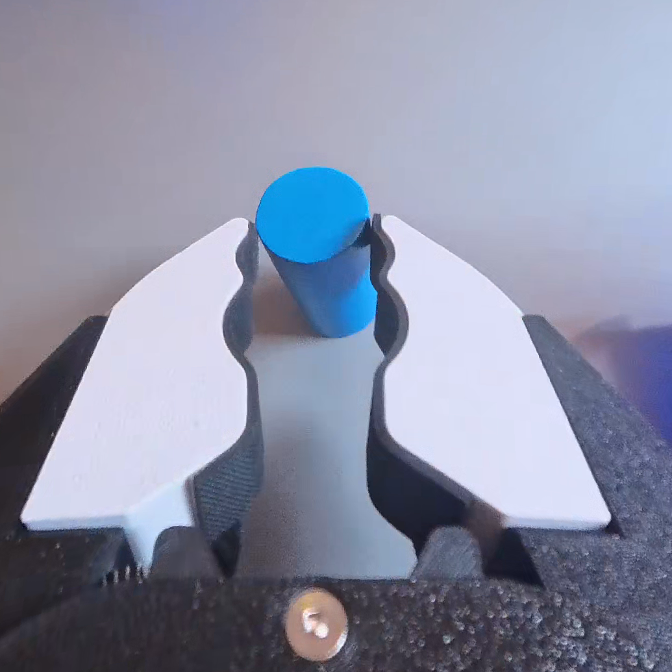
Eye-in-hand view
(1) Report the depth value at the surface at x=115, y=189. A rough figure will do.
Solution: 8 inches.
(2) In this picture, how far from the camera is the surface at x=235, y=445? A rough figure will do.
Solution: 3 inches.
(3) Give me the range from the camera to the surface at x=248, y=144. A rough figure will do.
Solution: 8 inches.
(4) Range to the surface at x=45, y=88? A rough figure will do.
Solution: 9 inches.
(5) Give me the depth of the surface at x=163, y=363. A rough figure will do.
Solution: 3 inches.
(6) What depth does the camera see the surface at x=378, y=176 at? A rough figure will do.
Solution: 8 inches.
